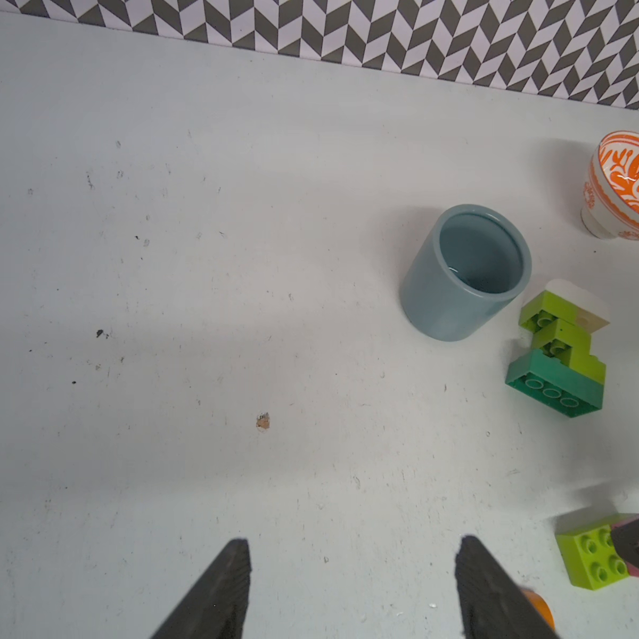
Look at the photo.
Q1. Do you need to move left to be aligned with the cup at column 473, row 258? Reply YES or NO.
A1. NO.

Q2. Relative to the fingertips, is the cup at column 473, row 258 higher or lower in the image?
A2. Higher.

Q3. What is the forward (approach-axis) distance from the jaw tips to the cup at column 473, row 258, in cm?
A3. 23.0

